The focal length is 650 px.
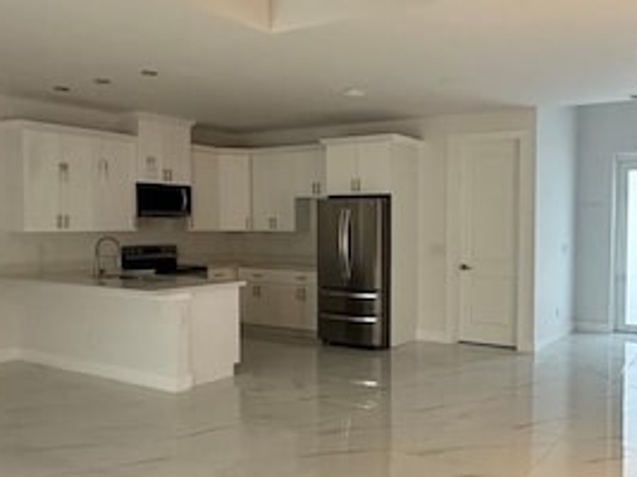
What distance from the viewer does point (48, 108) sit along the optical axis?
7311mm

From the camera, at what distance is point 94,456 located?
13.7 feet

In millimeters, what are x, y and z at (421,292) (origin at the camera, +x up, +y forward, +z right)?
(-644, 7694, 1261)

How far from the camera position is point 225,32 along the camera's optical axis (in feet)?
14.1

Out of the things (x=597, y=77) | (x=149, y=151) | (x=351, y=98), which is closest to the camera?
(x=597, y=77)

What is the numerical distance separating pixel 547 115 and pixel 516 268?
1752 millimetres

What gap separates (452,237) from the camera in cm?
751

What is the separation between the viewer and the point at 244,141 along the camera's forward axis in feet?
31.5

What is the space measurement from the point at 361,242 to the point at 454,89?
6.84 feet

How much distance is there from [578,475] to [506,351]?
3.50 m

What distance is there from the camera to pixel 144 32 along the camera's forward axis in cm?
439

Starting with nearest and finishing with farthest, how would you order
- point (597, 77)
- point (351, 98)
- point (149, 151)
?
point (597, 77), point (351, 98), point (149, 151)

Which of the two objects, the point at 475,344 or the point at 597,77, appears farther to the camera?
the point at 475,344

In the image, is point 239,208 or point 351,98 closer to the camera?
point 351,98

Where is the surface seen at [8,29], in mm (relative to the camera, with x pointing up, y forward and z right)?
(1303, 4529, -1890)

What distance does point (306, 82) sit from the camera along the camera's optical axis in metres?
5.75

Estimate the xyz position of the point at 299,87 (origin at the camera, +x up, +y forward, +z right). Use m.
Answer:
(1.34, 5.97, -0.12)

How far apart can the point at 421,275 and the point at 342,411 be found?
10.2 feet

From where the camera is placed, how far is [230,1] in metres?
3.98

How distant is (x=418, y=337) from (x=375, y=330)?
76cm

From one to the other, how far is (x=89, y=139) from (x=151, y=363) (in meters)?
2.65

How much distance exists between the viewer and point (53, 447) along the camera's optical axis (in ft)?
14.4

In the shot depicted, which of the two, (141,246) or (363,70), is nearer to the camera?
(363,70)
